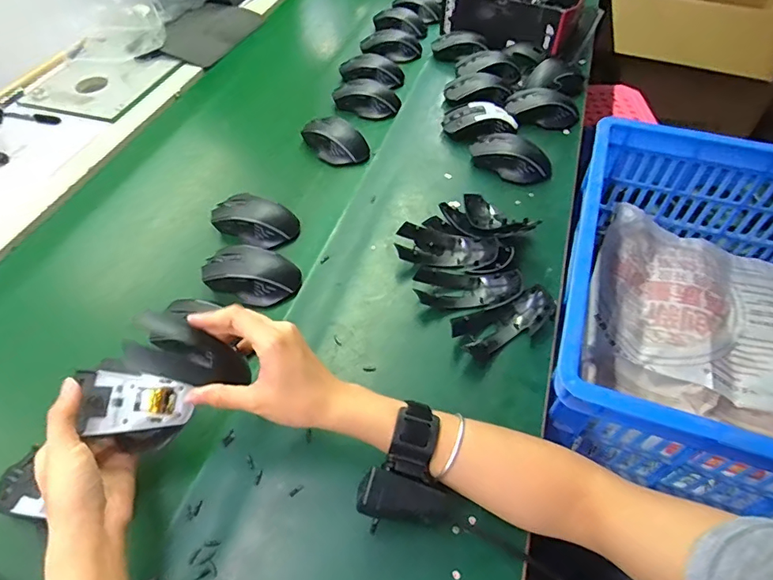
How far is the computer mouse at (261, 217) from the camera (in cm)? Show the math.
Edge pixels: (213, 209), (299, 235)
Physical size ≈ 12.0 cm
Size in pixels = √((299 − 213)² + (235 − 209)²) = 90 px
Focal length ≈ 480 px
Distance from the camera = focal length × physical size ÷ size in pixels = 480 × 12.0 ÷ 90 = 64.0 cm
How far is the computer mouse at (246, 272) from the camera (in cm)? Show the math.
Edge pixels: (206, 259), (298, 290)
Physical size ≈ 11.7 cm
Size in pixels = √((298 − 206)² + (290 − 259)²) = 97 px
Distance from the camera = focal length × physical size ÷ size in pixels = 480 × 11.7 ÷ 97 = 57.9 cm
